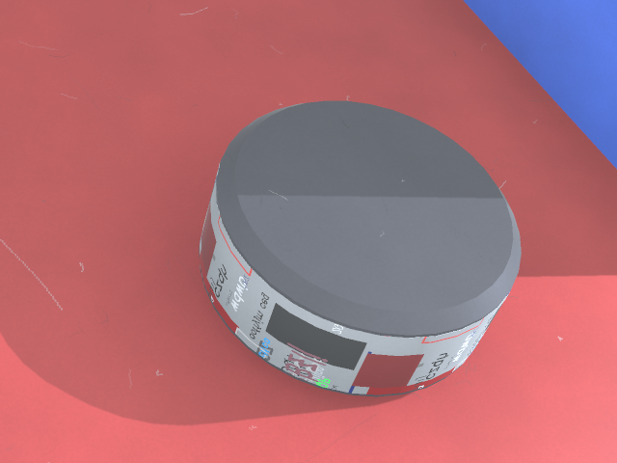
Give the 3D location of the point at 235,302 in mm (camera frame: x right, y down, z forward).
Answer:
(-19, 18, 258)

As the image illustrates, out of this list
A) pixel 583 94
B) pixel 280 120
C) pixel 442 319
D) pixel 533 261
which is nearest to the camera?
pixel 442 319

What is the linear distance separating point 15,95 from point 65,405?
112 mm

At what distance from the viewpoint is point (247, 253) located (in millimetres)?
247

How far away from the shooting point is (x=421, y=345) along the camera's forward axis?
24.8 cm

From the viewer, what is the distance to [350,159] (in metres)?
0.275

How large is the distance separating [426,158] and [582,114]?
0.113 meters

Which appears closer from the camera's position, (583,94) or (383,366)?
(383,366)

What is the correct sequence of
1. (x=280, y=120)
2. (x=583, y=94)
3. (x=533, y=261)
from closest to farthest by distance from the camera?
(x=280, y=120), (x=533, y=261), (x=583, y=94)

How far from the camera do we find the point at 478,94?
373 millimetres

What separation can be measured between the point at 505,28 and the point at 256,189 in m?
0.180

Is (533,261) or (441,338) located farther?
(533,261)

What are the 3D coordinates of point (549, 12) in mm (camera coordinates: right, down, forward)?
(90, -82, 375)

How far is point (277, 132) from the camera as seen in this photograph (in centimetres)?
27.5

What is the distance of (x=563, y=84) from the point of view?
0.377 m

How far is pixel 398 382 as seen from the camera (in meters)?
0.259

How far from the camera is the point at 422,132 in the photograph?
291 mm

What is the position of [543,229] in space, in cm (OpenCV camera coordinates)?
(7.7, -0.1, 33.0)

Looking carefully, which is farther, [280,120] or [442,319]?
[280,120]

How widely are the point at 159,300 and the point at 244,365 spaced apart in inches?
1.16

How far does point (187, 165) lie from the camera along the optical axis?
309mm

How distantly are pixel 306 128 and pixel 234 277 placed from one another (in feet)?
0.166

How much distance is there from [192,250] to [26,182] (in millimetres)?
51
